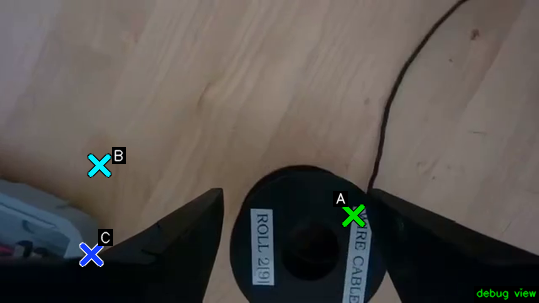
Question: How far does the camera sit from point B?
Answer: It's 146 mm away.

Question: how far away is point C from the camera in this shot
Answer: It's 132 mm away.

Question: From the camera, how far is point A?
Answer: Its depth is about 118 mm.

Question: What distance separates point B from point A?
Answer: About 132 mm, straight-line.

